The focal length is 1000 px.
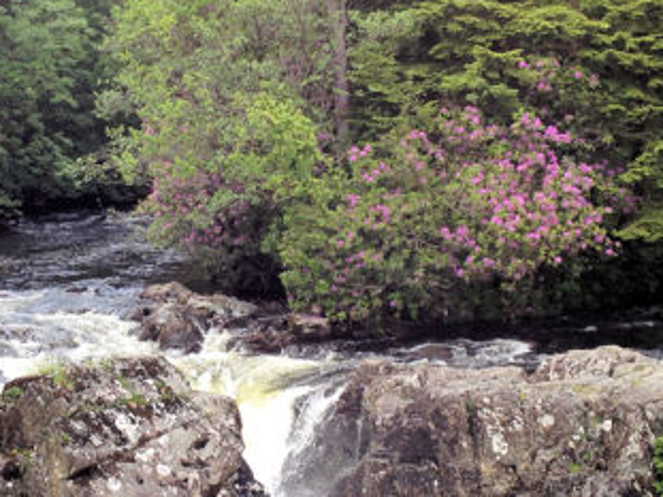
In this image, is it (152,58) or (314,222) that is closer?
(314,222)

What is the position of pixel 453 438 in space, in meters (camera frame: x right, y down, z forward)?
(1.18, 1.85, 9.94)

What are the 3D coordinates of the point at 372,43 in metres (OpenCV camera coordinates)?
(0.76, -3.94, 19.24)

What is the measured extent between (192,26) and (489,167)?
6.57 m

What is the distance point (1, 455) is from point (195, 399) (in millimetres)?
1984

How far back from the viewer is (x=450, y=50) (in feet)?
63.7

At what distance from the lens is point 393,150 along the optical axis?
57.4ft

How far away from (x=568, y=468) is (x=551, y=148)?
9.10 m

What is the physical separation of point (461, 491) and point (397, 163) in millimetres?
8389

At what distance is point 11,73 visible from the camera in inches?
1214

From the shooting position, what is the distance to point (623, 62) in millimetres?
17718

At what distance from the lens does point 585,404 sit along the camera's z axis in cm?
962

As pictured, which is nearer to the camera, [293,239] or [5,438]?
[5,438]

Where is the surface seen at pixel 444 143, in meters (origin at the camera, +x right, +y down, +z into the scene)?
(1.97, -1.84, 17.73)

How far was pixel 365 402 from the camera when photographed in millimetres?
10977

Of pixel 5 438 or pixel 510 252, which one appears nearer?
pixel 5 438

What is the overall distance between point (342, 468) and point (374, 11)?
38.0 ft

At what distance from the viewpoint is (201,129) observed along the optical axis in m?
18.5

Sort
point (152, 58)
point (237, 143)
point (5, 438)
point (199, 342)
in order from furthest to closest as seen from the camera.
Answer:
point (152, 58) → point (237, 143) → point (199, 342) → point (5, 438)

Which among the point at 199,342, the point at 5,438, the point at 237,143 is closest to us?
the point at 5,438

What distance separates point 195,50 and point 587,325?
381 inches

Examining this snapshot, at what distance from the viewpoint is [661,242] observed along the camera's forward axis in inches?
729

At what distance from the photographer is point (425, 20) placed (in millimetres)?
19806
